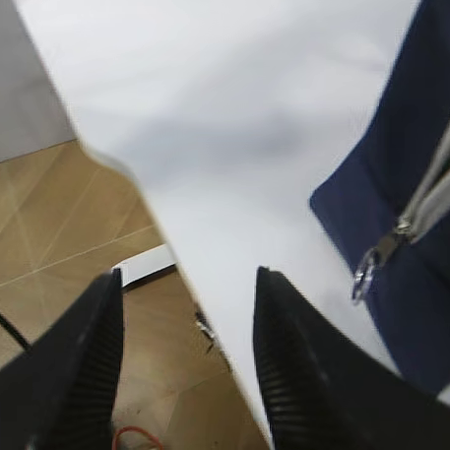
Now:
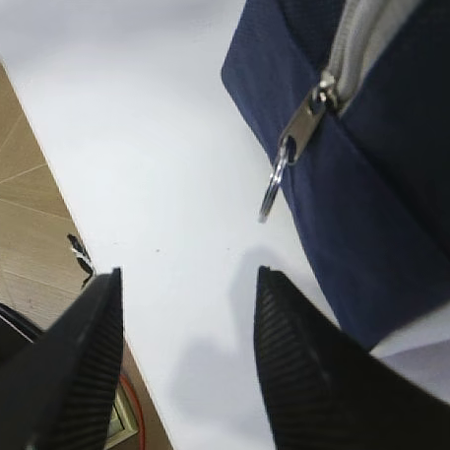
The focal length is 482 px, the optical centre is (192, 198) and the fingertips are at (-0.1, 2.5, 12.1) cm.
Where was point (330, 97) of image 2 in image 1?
[405, 233]
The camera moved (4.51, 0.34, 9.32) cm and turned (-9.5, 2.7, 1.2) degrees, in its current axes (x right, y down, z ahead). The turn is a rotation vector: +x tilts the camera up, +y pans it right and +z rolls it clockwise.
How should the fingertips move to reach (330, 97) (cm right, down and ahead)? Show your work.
Same point in image 1: (405, 233)
Lens distortion: small
With the camera's turn undone = (405, 233) rotated by (9.5, -2.7, -1.2) degrees = (379, 149)
Shift in y = 149 - 97 = 52 px
Pixels from centre = 149 - 198 = -49 px
Depth = (focal length * move down - pixels from centre * move ahead) / shift = (482 * 0.34 - (-49) * 9.32) / 52 = (163.88 - (-456.68)) / 52 = 620.56 / 52 = 11.9 cm
Right of the camera = (x - centre x) * depth / focal length = (330 - 192) * 11.9 / 482 = 3.4 cm
Down from the camera = (y - centre y) * depth / focal length = (97 - 198) * 11.9 / 482 = -2.5 cm
Offset = (right, down, depth) - fingertips = (3.4, -2.5, 11.9) - (-0.1, 2.5, 12.1) = (3.5, -5.0, -0.2) cm
Would closing now pinch that exact spot? no
